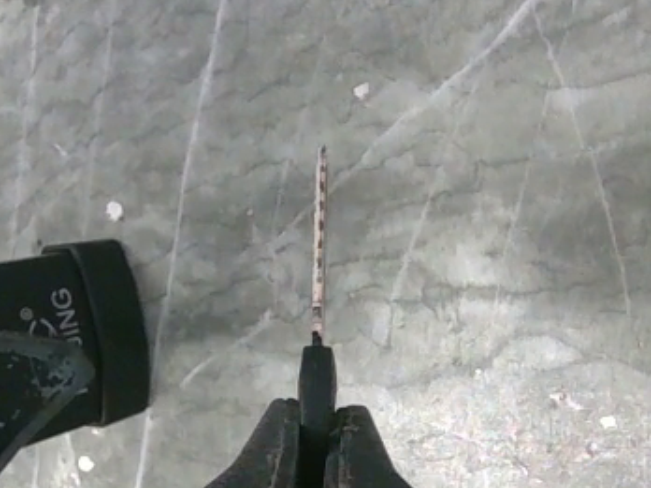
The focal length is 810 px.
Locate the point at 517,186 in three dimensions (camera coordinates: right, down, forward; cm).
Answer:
(4.3, -1.3, 18.0)

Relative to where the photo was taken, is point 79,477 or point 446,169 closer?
point 446,169

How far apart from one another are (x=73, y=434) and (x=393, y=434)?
136 millimetres

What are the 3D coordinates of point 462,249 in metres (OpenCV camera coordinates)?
(0.032, 0.002, 0.189)

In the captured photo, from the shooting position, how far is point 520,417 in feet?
0.61

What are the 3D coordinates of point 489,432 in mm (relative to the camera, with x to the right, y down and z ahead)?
(40, 46, 191)

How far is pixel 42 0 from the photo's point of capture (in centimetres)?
26.4

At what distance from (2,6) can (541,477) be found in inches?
8.82

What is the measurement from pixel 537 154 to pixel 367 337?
0.07m

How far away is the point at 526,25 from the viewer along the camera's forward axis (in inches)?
6.87

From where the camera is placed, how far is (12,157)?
0.935 ft

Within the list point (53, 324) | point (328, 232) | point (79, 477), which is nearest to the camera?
point (328, 232)

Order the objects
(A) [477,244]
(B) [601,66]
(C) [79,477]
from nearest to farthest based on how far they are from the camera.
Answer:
1. (B) [601,66]
2. (A) [477,244]
3. (C) [79,477]

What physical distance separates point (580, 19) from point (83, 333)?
0.522 ft

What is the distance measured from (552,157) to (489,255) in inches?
1.04

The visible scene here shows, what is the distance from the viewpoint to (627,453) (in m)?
0.17

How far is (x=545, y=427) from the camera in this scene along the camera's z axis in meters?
0.18

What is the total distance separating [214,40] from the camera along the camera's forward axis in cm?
22.5

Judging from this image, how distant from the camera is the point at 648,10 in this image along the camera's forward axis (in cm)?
16.0

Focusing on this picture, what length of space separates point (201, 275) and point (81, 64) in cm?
7.7

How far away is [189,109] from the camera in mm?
234

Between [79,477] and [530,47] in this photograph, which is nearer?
[530,47]
